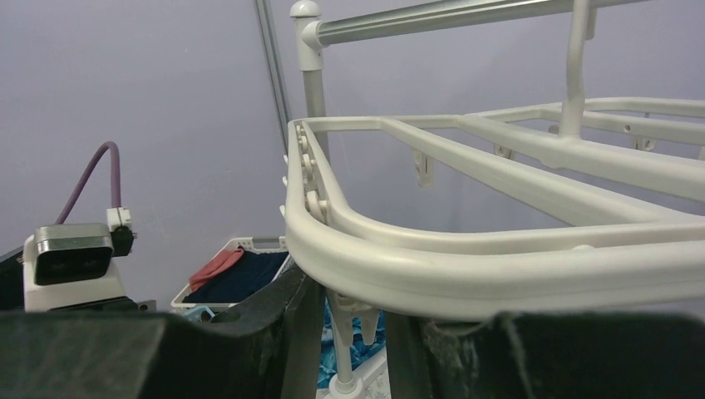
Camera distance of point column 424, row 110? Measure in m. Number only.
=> 0.718
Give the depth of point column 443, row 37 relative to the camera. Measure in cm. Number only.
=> 64.4
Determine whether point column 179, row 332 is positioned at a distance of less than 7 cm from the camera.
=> Yep
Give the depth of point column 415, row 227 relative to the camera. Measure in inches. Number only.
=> 32.4
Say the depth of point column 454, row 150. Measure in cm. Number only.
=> 22.5
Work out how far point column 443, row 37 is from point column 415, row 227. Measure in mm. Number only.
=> 396
